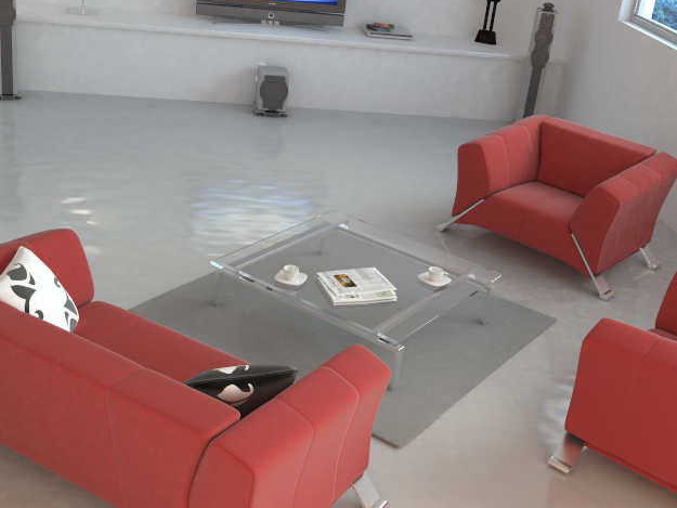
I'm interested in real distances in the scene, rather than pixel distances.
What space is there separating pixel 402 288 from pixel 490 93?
4.53 m

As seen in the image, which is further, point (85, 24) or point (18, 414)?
point (85, 24)

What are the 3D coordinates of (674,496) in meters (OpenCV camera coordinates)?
(1.44, 1.04, 4.13)

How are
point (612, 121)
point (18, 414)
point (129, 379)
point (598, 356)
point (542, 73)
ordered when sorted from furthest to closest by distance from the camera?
point (542, 73) > point (612, 121) > point (598, 356) > point (18, 414) > point (129, 379)

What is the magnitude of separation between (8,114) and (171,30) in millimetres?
1563

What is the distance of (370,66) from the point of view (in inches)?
345

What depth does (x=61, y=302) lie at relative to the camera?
3.95 metres

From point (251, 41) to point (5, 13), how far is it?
6.74ft

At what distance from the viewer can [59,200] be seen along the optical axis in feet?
20.5

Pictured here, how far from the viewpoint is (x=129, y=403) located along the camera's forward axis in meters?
3.06

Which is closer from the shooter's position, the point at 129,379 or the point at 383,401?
the point at 129,379

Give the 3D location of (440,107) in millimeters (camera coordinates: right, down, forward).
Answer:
(961, -1380, 9033)

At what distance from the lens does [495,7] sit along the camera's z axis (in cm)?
906

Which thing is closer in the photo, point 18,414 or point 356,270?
point 18,414

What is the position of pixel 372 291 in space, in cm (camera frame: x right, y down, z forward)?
(17, 19, 485)

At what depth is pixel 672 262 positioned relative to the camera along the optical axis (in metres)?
6.48

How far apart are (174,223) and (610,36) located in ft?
13.9

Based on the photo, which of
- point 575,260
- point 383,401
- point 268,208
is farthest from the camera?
point 268,208

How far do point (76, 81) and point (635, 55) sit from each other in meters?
4.73

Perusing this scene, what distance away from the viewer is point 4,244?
406 centimetres

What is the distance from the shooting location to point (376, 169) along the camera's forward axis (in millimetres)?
7508

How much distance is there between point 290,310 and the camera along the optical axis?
5.24 meters

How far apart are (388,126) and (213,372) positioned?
5.58m
